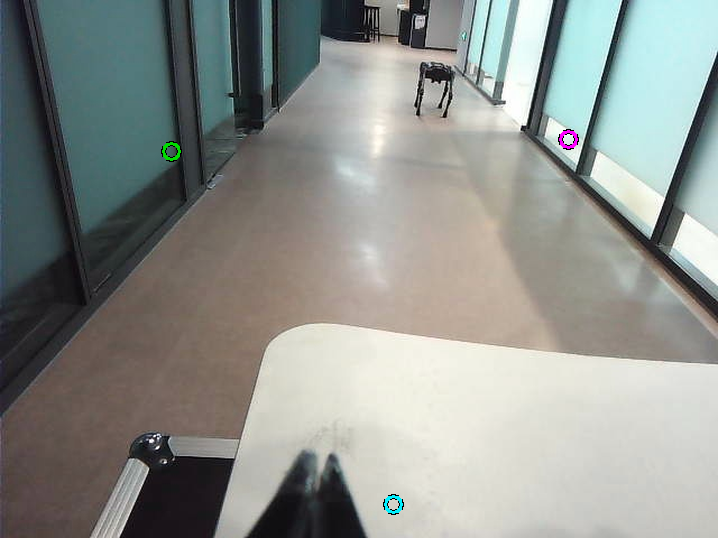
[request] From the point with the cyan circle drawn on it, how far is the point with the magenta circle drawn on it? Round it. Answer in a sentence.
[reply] The Euclidean distance from the point with the cyan circle drawn on it to the point with the magenta circle drawn on it measures 3.4 m.
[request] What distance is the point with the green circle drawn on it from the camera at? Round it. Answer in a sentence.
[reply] Measured from the camera, the point with the green circle drawn on it is 2.1 m away.
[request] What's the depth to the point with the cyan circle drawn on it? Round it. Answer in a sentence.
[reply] Looking through the camera, the point with the cyan circle drawn on it is about 0.3 m away.
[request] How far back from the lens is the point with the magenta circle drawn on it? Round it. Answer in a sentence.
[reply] The distance between the lens and the point with the magenta circle drawn on it is 3.3 m.
